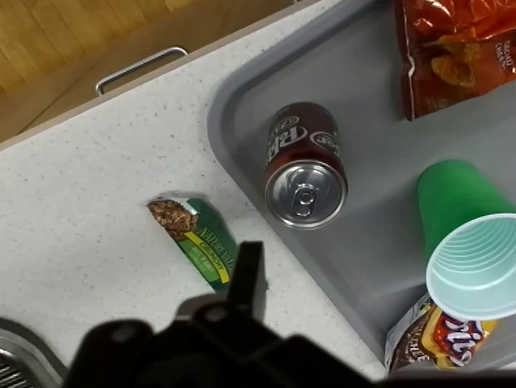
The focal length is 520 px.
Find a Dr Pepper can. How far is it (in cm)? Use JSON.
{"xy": [307, 162], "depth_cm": 33.6}
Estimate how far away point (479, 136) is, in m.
0.44
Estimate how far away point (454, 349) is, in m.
0.53
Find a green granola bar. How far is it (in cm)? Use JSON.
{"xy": [206, 241], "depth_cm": 46.1}
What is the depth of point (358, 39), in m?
0.40
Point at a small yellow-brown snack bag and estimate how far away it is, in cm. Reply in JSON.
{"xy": [452, 335], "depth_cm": 52.3}
